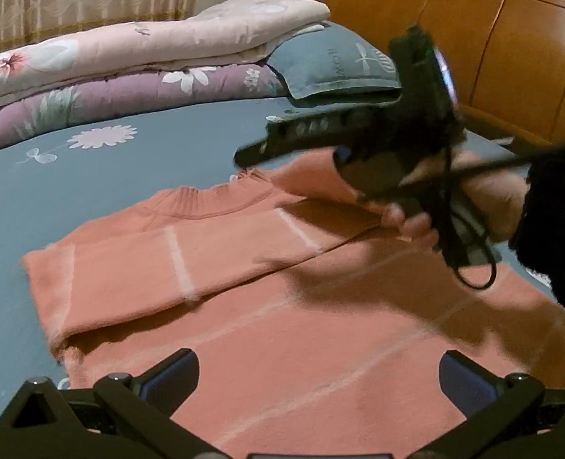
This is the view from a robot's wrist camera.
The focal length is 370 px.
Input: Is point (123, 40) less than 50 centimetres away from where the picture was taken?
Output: No.
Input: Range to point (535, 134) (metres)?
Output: Approximately 0.755 metres.
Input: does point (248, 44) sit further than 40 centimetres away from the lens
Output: Yes.
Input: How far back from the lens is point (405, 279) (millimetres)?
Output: Approximately 349 millimetres.
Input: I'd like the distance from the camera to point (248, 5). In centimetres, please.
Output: Approximately 99.9 centimetres.
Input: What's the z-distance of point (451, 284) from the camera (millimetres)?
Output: Approximately 348 millimetres.
